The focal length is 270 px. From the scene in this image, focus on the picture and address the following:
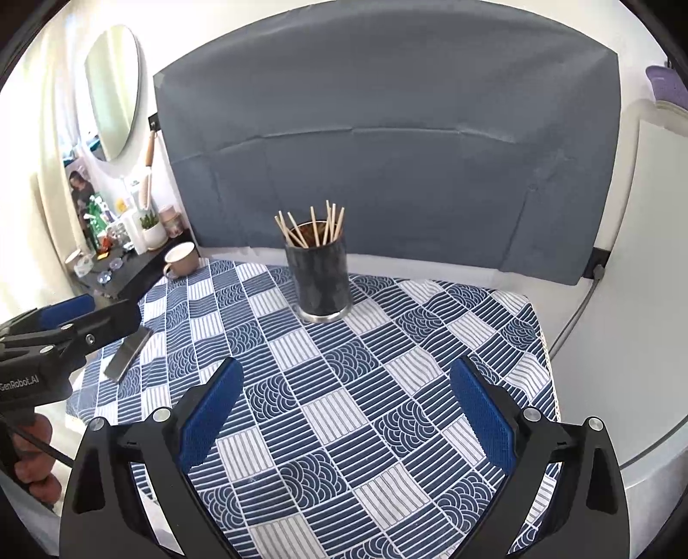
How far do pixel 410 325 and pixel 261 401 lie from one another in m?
0.29

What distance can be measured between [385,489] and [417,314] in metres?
0.33

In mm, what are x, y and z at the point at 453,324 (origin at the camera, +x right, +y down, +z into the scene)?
(206, 72, 467)

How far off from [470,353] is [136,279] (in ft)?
2.79

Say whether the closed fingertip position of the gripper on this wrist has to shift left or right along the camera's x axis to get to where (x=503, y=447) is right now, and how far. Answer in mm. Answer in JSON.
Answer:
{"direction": "right", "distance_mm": 50}

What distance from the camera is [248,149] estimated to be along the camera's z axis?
1.783 feet

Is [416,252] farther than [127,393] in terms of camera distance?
Yes

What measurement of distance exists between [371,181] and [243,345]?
417 millimetres

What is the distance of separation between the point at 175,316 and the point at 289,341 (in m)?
0.31

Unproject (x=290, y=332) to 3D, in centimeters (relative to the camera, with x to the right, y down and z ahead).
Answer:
(-9.9, 8.6, 48.6)

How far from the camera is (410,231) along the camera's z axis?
0.57 metres

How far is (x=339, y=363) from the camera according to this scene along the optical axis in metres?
0.42

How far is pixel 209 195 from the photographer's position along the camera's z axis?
0.66m

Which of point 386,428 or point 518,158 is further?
point 518,158

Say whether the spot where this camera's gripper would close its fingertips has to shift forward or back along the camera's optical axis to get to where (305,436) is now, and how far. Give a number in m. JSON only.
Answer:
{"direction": "forward", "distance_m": 0.199}

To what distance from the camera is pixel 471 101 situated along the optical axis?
0.35 meters

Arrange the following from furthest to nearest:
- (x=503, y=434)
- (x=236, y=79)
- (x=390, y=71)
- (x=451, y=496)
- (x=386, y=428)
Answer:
1. (x=236, y=79)
2. (x=390, y=71)
3. (x=386, y=428)
4. (x=451, y=496)
5. (x=503, y=434)

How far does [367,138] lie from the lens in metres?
0.46

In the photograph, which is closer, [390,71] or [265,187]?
[390,71]

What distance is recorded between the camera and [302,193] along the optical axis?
0.58 meters

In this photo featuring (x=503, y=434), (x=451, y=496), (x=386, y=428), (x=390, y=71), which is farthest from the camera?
(x=390, y=71)

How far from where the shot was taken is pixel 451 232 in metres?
0.54

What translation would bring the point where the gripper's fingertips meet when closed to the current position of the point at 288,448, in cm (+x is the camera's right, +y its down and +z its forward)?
(-7.7, 18.8, 18.3)

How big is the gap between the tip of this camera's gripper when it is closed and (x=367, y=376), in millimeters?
296

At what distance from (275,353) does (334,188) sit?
0.36m

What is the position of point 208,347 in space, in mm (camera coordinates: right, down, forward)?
(-266, 120, 465)

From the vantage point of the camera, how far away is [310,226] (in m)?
0.48
